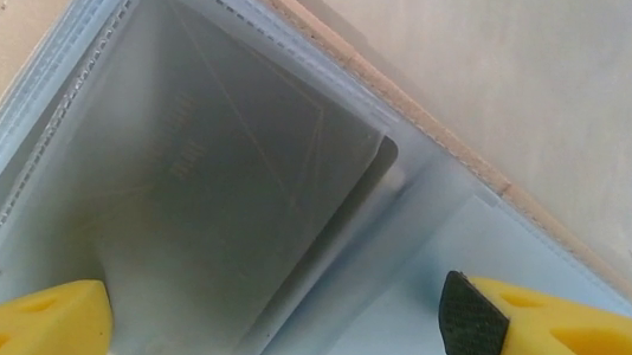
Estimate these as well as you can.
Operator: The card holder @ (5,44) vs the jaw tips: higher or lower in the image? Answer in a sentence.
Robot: In the image, the card holder @ (5,44) appears higher than the jaw tips.
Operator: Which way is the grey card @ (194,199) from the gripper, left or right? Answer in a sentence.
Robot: In the photo, the grey card @ (194,199) is found to the left of the gripper.
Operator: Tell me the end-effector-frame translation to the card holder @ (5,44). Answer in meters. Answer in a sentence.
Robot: It's 0.053 meters left, 0.048 meters up and 0.019 meters forward in the gripper's frame.
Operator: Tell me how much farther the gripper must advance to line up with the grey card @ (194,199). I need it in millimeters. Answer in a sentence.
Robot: Measured along the approach axis, the fingertips are short of the grey card @ (194,199) by 9 millimeters.
